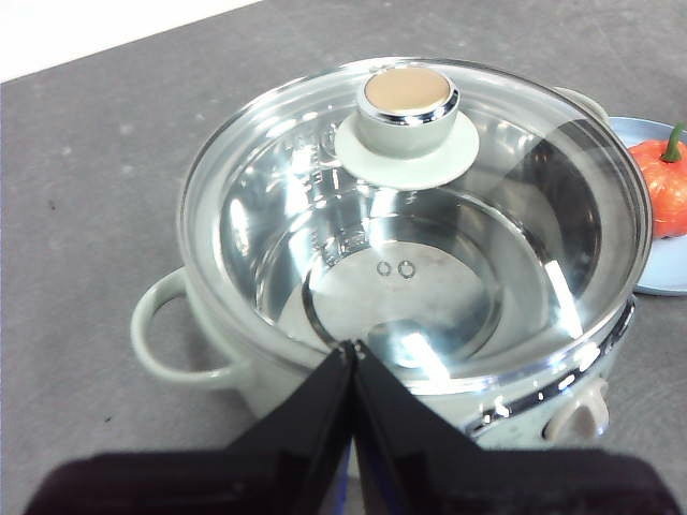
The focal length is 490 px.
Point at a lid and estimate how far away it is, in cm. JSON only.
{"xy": [442, 214], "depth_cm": 37.0}
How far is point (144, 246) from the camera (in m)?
0.439
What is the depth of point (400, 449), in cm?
7.8
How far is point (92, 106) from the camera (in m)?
0.587
